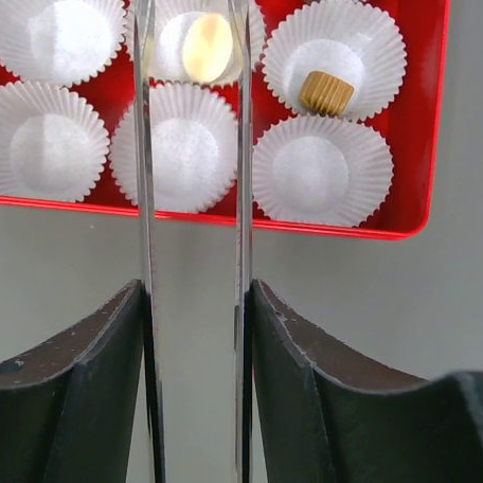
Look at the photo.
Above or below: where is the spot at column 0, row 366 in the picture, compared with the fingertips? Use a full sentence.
The spot at column 0, row 366 appears below the fingertips in the picture.
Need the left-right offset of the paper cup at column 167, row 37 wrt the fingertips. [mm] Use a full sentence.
With respect to the gripper tips, the lateral displacement of the paper cup at column 167, row 37 is 19 mm to the left.
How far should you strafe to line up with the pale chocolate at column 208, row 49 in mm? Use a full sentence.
The side offset from the fingertips to the pale chocolate at column 208, row 49 works out to 5 mm to the right.
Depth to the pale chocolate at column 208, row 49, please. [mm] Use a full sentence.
In this image, the depth of the pale chocolate at column 208, row 49 is roughly 237 mm.
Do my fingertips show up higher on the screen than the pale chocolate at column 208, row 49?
No.
